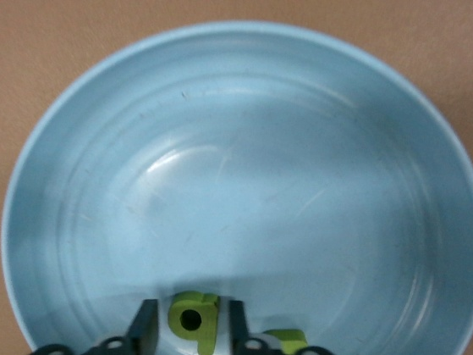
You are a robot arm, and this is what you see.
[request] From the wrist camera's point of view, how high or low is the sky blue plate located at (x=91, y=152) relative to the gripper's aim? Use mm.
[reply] Up 88 mm
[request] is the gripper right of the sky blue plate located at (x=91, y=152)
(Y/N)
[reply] Y
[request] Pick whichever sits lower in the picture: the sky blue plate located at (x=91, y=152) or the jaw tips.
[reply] The jaw tips
